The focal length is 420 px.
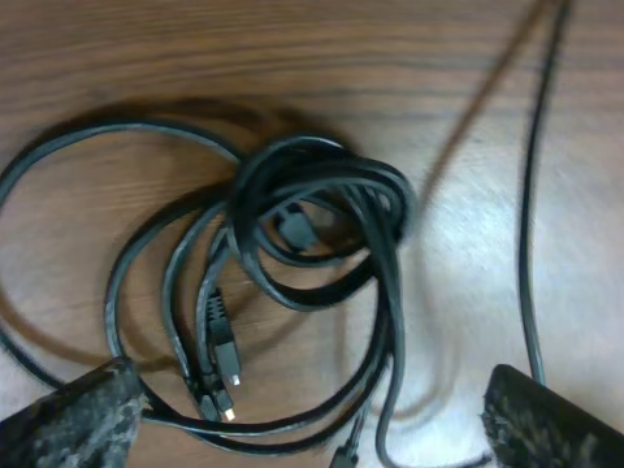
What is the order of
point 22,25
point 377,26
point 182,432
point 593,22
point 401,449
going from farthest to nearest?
point 401,449, point 182,432, point 593,22, point 377,26, point 22,25

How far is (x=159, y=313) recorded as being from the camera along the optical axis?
0.198 m

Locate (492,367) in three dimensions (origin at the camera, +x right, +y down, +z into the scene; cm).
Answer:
(11.9, 8.8, 27.5)

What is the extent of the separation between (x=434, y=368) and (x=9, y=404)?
0.745ft

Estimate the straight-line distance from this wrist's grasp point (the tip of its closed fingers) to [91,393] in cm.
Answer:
4.5

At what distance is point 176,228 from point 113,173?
0.108 feet

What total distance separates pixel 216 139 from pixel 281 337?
0.355ft

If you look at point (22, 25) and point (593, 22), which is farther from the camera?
point (593, 22)

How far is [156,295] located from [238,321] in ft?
0.135

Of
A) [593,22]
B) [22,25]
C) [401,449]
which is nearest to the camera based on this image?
[22,25]

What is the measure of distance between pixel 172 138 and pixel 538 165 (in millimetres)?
177

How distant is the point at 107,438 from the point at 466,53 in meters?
0.184

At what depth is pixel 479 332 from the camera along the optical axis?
25.6 centimetres

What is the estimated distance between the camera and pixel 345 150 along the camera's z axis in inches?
6.74

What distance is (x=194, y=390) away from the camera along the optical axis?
212mm

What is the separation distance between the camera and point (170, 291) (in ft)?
0.618

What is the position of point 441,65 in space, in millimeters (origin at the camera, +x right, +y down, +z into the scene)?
(55, -72, 178)

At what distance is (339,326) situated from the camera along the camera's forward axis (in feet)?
0.745

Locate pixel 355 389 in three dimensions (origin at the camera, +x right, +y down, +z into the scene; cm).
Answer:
(2.3, 8.2, 22.3)

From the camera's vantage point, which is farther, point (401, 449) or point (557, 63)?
point (401, 449)

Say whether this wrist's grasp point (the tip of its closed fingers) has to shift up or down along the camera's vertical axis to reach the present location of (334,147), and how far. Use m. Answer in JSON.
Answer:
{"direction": "up", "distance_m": 0.068}

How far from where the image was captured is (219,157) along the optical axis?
0.566ft

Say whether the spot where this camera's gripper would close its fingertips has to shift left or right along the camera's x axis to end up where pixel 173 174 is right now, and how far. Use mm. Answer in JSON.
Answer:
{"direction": "left", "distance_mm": 57}

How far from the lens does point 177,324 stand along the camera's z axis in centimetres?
20.1

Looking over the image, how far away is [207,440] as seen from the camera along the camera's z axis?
0.738ft

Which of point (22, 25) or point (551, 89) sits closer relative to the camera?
point (22, 25)

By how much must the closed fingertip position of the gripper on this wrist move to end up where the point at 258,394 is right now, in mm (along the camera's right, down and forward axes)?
(-31, 55, 140)
